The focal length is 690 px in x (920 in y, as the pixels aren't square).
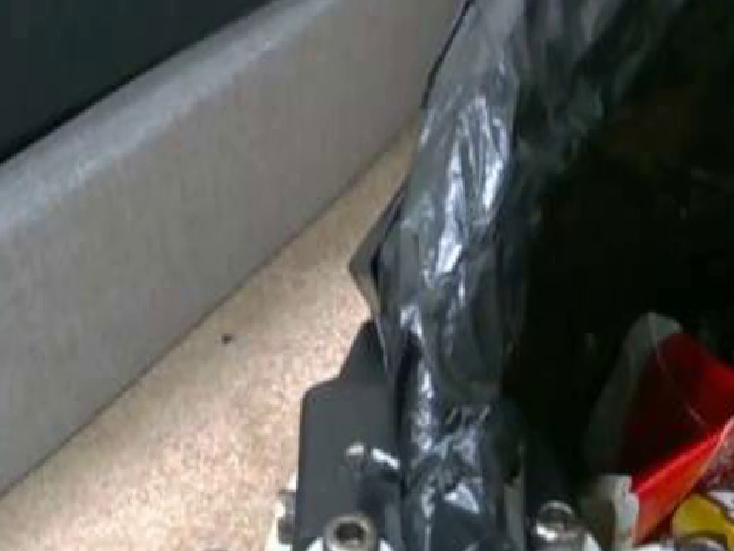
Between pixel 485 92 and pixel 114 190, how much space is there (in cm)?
43.5

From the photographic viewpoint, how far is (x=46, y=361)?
51.7 cm

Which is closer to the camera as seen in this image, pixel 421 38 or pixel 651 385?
pixel 651 385

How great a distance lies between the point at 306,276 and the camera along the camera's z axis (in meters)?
0.666

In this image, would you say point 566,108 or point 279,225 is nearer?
point 566,108

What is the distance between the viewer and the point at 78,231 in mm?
487

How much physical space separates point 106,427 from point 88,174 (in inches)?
7.25

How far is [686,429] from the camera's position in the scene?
0.215m

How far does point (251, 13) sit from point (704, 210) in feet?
1.327

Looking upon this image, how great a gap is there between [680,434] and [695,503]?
0.016m

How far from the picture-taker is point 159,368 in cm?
60.9

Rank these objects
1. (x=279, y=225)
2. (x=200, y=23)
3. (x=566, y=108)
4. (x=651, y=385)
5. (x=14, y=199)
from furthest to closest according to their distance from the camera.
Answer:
(x=279, y=225) → (x=200, y=23) → (x=14, y=199) → (x=651, y=385) → (x=566, y=108)

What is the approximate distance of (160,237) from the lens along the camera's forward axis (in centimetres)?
54.6

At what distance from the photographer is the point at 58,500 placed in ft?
1.784

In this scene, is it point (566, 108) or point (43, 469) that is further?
point (43, 469)

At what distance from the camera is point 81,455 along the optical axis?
0.565 metres

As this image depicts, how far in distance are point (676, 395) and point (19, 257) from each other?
415mm

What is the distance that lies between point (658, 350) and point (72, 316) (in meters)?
0.430

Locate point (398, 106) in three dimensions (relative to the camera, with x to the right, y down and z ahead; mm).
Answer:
(29, -124, 707)

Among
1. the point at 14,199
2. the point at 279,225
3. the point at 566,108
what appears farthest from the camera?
the point at 279,225

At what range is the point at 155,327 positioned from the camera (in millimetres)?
587

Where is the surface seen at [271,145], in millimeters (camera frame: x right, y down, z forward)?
(-84, -82, 596)

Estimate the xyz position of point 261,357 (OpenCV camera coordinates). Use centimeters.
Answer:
(-9.6, 5.5, 61.1)
